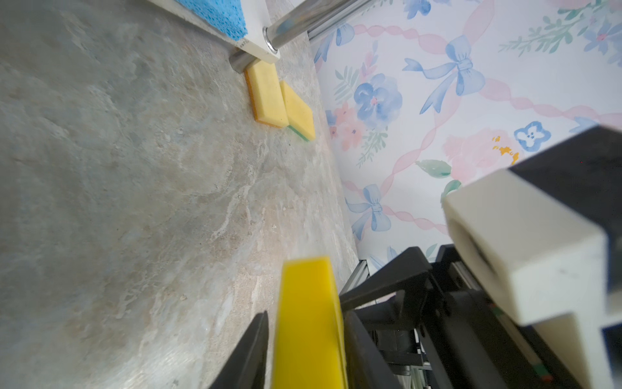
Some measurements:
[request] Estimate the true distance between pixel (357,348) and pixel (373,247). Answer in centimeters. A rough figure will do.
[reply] 68 cm
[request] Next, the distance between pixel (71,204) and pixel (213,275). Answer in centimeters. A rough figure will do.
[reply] 12 cm
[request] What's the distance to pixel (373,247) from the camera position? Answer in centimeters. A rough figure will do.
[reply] 71 cm
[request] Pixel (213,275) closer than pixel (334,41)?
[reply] Yes
